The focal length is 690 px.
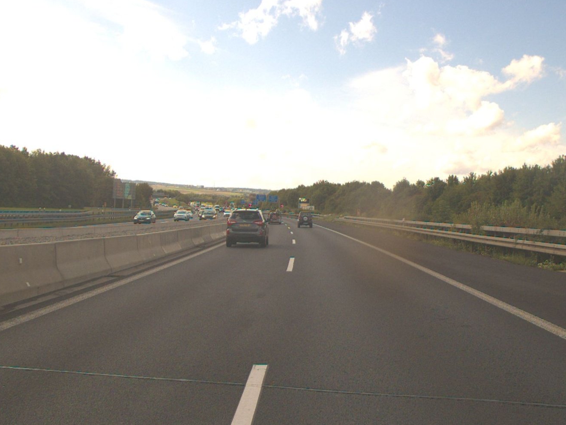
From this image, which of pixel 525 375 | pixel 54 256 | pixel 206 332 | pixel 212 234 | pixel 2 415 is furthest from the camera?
pixel 212 234

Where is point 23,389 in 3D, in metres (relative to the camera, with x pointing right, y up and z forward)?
(-2.26, -1.47, 6.11)

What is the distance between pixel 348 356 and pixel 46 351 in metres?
3.35

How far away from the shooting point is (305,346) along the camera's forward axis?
8.08 meters

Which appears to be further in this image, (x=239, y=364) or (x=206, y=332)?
(x=206, y=332)

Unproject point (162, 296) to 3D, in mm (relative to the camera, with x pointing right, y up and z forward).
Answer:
(-2215, -1470, 12839)

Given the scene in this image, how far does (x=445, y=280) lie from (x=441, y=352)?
28.8 ft

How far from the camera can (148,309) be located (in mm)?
11178

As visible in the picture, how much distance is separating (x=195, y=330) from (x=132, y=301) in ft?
10.6

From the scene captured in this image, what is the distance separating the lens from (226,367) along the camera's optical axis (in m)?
6.97

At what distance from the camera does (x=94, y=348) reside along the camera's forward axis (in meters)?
8.03

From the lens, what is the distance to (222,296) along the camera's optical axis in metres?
12.9

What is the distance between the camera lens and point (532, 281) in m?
16.1

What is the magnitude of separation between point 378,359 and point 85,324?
14.6ft

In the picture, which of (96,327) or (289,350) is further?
(96,327)

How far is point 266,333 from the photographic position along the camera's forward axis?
893 centimetres

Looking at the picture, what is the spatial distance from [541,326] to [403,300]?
10.3ft

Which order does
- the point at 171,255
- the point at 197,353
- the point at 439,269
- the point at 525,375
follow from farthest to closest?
the point at 171,255 → the point at 439,269 → the point at 197,353 → the point at 525,375

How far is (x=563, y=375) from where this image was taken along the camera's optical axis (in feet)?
21.7

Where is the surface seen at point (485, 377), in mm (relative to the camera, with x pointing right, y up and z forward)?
(1933, -1497, 6546)

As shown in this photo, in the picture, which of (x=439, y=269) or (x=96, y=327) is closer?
(x=96, y=327)

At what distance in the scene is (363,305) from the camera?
11.8 m

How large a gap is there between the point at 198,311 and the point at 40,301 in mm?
3293
